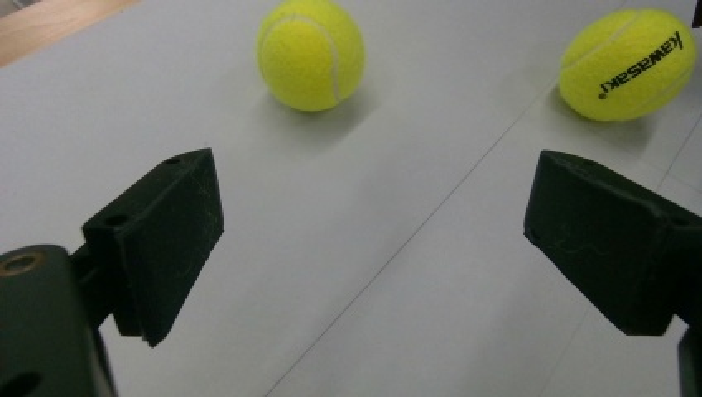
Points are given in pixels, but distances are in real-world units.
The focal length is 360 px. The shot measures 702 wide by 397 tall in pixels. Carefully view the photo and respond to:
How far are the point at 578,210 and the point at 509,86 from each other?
209 mm

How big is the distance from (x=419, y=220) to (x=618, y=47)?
0.490 ft

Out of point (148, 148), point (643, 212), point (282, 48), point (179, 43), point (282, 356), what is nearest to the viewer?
point (643, 212)

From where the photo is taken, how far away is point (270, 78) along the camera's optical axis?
0.690 ft

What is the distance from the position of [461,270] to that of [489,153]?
0.084 m

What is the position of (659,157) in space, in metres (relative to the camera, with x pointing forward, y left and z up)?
(0.232, -0.203, 0.026)

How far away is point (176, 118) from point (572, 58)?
25.8 centimetres

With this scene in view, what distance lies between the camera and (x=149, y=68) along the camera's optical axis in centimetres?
26.1

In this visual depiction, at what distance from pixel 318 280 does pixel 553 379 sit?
0.120m

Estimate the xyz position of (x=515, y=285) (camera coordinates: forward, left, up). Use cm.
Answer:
(18.7, -8.7, -4.6)

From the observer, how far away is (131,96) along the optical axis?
9.70 inches

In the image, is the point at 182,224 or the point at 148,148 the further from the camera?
the point at 148,148

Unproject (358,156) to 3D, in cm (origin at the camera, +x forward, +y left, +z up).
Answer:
(22.5, -0.6, 2.6)

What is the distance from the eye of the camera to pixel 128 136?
22.9 centimetres

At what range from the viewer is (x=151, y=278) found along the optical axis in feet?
0.220

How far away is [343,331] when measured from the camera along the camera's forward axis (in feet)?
0.566

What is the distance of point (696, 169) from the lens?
228 mm

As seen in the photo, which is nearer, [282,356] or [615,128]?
[282,356]

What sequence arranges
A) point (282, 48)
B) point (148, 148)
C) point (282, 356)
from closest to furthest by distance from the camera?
point (282, 356), point (282, 48), point (148, 148)

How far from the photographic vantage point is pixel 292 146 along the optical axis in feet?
0.745

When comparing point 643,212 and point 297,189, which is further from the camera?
point 297,189

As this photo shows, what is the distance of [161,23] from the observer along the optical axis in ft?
0.942

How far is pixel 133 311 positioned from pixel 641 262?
9.5 centimetres
